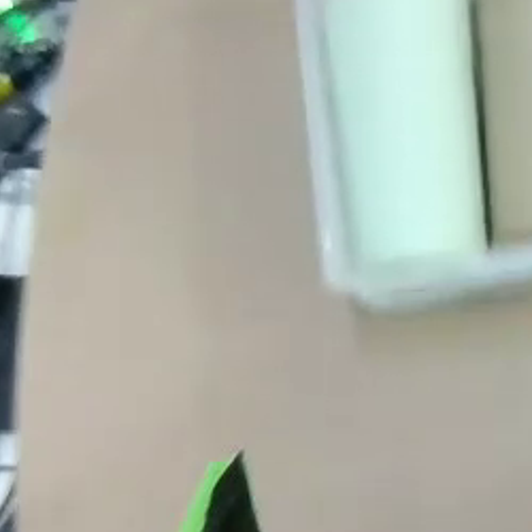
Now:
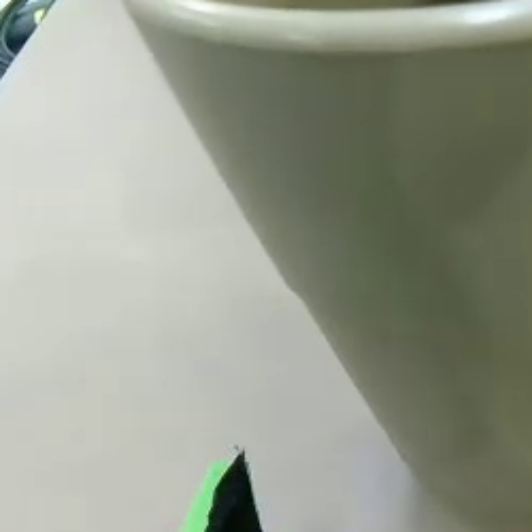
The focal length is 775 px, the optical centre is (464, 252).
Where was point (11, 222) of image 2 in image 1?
[114, 446]
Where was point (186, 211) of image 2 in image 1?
[262, 439]
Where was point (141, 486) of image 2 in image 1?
out of view
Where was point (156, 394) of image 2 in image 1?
out of view
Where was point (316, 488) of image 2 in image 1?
out of view
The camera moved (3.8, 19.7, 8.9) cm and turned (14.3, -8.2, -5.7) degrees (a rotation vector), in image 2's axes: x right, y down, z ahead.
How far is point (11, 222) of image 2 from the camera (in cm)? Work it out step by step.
Match in image 1: (114, 446)
Lens distortion: too large to triangulate
Estimated depth ≈ 28.6 cm
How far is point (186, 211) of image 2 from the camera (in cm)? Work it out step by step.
Match in image 1: (262, 439)
Lens distortion: too large to triangulate
Estimated depth ≈ 27.3 cm
